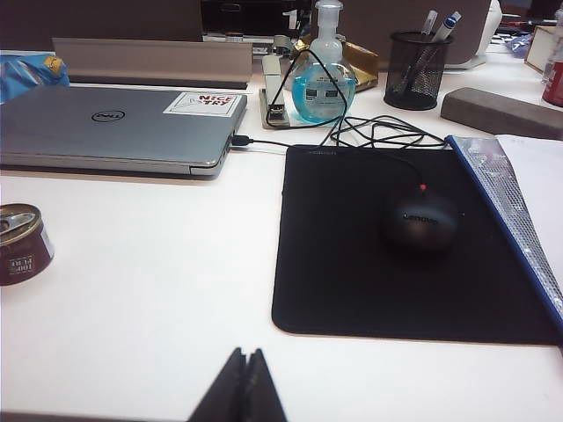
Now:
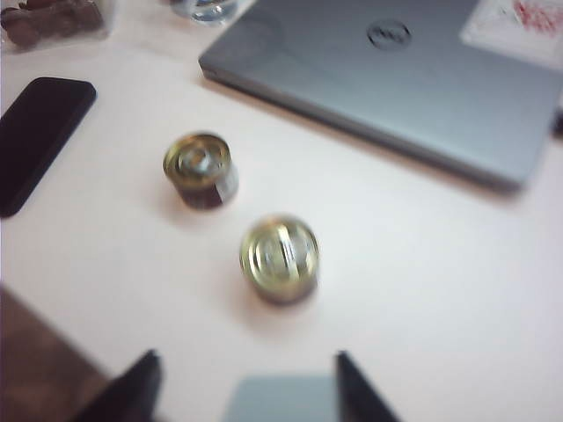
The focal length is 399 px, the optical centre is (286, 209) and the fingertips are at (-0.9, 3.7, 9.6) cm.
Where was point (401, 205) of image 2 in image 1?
[128, 199]
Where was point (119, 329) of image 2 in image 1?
out of view
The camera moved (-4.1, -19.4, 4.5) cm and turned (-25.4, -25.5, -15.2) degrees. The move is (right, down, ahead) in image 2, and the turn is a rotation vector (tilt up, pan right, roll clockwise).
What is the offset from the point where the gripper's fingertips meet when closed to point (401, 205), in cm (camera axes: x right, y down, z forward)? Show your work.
Match in image 1: (128, 199)
Lens distortion: small
Corrected for the turn = (128, 199) rotated by (25.4, 25.5, 15.2) degrees = (340, -7)
Parallax in y = -7 - 205 = -212 px
Pixels from centre = -7 - 209 = -216 px
Depth = (focal length · move down - pixels from centre · move ahead) / parallax = (399 · (-19.4) - (-216) · 4.5) / (-212) = (-7740.6 - (-972)) / (-212) = -6768.6 / (-212) = 31.9 cm
Right of the camera = (x - centre x) · depth / focal length = (401 - 286) · 31.9 / 399 = 9.2 cm
Down from the camera = (y - centre y) · depth / focal length = (205 - 209) · 31.9 / 399 = -0.3 cm
Offset = (right, down, depth) - fingertips = (9.2, -0.3, 31.9) - (-0.9, 3.7, 9.6) = (10.1, -4.0, 22.3) cm
If I closed now, would that point be between the fingertips? no
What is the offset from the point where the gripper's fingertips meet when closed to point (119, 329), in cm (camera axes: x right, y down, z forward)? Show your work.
Match in image 1: out of view, so can't triangulate
Depth by eye ≈ 29.0 cm
Right of the camera = (x - centre x) · depth / focal length = (119 - 286) · 29.0 / 399 = -12.1 cm
Down from the camera = (y - centre y) · depth / focal length = (329 - 209) · 29.0 / 399 = 8.7 cm
Offset = (right, down, depth) - fingertips = (-12.1, 8.7, 29.0) - (-0.9, 3.7, 9.6) = (-11.2, 5.0, 19.4) cm
If I closed now, would that point be between the fingertips? no
